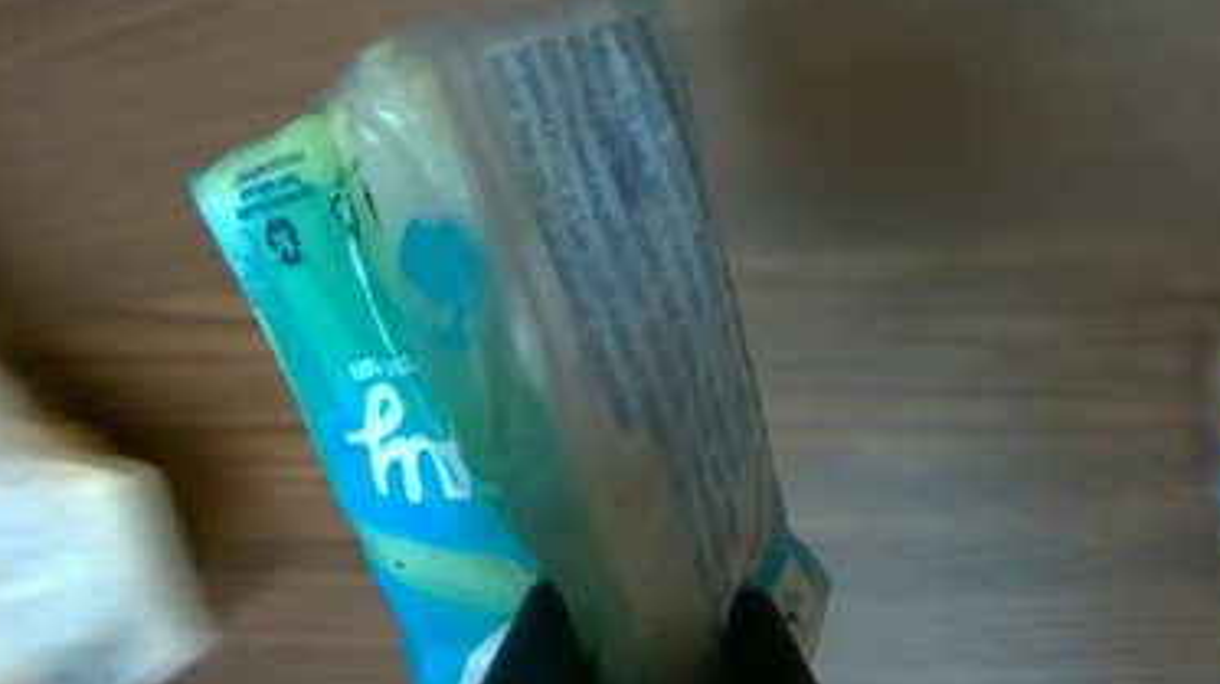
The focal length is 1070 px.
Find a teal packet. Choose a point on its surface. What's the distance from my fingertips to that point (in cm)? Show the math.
Where the fingertips would meet: pixel (681, 643), depth ≈ 9.5 cm
Teal packet: pixel (466, 227), depth ≈ 7.5 cm
Forward = object depth - fingertip depth = 7.5 - 9.5 = -2.0 cm
Right of the fingertips ≈ -1.5 cm
Down from the fingertips ≈ -3.7 cm
Total distance = sqrt(forward^2 + right^2 + down^2) = sqrt((-2.0)^2 + (-1.5)^2 + (-3.7)^2) = 4.5 cm
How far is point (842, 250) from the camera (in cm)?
25.1
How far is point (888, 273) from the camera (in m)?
0.25
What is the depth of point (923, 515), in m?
0.26
